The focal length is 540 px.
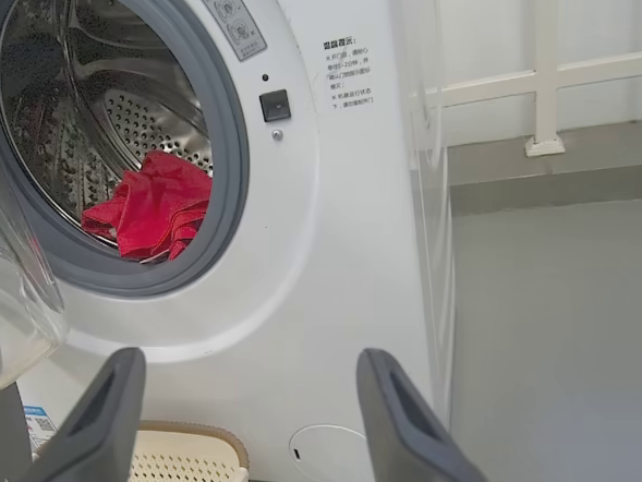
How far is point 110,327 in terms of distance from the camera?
544 mm

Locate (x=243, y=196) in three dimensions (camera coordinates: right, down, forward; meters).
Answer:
(-0.063, -0.036, 0.436)

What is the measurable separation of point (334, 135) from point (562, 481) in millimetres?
431

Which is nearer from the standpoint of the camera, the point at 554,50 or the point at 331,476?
the point at 331,476

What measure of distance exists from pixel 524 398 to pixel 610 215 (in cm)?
46.8

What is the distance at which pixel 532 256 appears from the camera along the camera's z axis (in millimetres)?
907

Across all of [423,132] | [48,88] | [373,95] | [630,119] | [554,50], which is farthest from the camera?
[630,119]

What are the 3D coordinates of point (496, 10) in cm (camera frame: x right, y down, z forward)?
(30.1, -39.7, 98.4)

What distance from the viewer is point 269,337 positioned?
1.563ft

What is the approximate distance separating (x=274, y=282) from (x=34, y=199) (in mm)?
284

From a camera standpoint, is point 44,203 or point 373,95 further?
point 44,203

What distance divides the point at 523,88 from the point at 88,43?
2.398 ft

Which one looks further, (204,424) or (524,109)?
(524,109)

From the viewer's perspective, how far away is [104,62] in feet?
2.211

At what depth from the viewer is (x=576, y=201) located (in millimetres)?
1014

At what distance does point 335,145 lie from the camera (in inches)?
14.82

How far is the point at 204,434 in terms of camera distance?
0.535 meters

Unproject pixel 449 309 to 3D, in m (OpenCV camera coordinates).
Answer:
(0.157, 0.085, 0.673)

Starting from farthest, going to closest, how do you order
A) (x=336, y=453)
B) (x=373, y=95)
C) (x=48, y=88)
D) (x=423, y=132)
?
(x=48, y=88) > (x=336, y=453) > (x=423, y=132) > (x=373, y=95)

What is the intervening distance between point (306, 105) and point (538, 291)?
58.3cm

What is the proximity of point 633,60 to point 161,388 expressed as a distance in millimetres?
941

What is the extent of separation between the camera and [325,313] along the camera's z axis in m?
0.447

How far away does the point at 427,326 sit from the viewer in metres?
0.437
